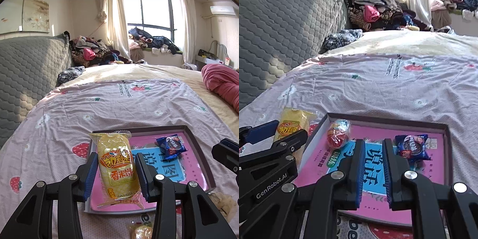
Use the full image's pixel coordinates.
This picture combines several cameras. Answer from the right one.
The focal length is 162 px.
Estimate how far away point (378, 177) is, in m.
0.281
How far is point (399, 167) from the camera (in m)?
0.087
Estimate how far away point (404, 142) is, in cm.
31.5
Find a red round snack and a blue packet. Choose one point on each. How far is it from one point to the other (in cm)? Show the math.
Red round snack: pixel (337, 137), depth ~ 32.2 cm
Blue packet: pixel (412, 147), depth ~ 30.1 cm
Offset across the image ~ 15.1 cm
Depth offset = 32.2 - 30.1 = 2.1 cm
Total distance = sqrt(offset across the image**2 + depth offset**2) = sqrt(15.1**2 + 2.1**2) = 15.2 cm
